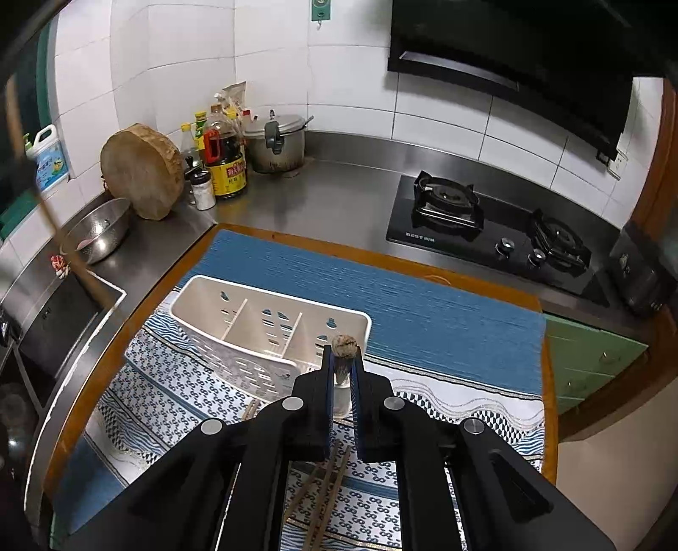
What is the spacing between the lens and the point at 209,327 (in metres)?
0.288

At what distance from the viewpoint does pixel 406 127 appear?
775mm

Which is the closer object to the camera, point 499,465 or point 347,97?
point 499,465

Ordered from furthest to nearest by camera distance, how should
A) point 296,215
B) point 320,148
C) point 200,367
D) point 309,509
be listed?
1. point 320,148
2. point 296,215
3. point 200,367
4. point 309,509

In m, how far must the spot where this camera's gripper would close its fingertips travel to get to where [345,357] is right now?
0.007

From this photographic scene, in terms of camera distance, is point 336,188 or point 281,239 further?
point 336,188

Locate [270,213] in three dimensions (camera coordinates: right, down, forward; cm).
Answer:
(-17.5, -19.4, 64.8)

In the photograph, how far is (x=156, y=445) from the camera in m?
0.241

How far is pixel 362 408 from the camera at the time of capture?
8.5 centimetres

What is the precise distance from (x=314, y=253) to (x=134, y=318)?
382 millimetres

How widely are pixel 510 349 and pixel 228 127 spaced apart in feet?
2.752

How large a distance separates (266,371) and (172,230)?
23.33 inches

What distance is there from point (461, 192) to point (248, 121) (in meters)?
0.793

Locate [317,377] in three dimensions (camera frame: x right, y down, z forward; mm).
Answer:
(-8, 36, 102)

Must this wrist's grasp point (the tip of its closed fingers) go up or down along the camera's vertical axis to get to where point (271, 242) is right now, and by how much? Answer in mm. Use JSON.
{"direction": "up", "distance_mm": 127}

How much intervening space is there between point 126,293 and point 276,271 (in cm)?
36.4

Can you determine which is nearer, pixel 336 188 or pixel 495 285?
pixel 495 285

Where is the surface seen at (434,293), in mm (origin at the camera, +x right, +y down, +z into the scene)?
(162, 8, 418)

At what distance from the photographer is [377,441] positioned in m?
0.070

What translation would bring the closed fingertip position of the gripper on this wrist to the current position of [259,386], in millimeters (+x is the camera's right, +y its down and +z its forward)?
(-88, 73, 139)

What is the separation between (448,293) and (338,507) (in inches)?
14.21

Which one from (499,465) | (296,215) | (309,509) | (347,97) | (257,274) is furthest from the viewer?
(347,97)

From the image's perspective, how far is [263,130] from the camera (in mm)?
698

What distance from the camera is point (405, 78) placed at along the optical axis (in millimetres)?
640

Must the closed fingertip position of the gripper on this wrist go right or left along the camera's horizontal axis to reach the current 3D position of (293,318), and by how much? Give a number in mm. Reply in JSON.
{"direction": "left", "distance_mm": 45}

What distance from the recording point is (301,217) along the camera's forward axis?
637 mm

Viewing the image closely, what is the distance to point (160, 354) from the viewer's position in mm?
333
